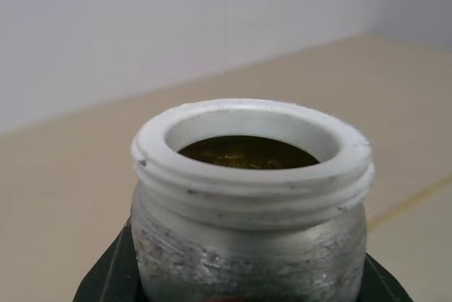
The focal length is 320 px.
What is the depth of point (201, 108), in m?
0.068
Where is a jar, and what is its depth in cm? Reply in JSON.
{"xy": [270, 236], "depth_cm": 5.3}
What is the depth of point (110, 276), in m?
0.065
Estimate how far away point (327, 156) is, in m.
0.063
